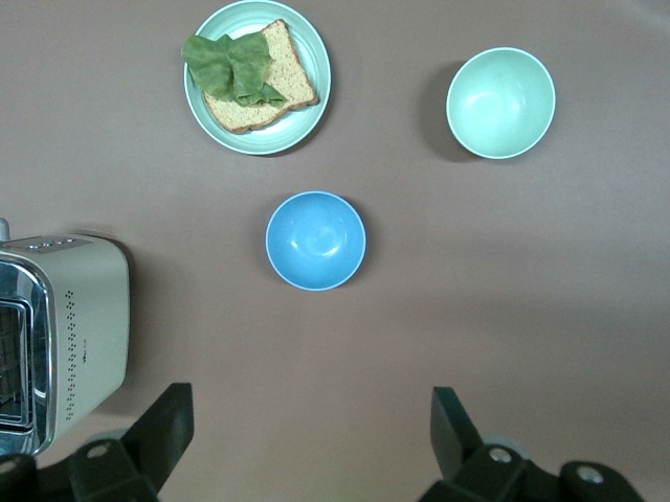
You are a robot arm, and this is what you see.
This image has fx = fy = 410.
- deeper of pixel column 28, row 299 and pixel column 206, row 76: pixel column 206, row 76
- depth of the blue bowl at column 316, row 241 (centimeters): 59
- pixel column 581, row 42 distance to camera (centimeters): 54
- depth at pixel column 316, row 77 (centimeters): 55
- pixel column 404, row 124 camera depth (centimeters): 57
- pixel column 581, row 42 to the blue bowl at column 316, row 241 straight line (centimeters): 45
- depth at pixel column 505, row 328 (centimeters): 60
- pixel column 249, row 276 camera range (centimeters): 61
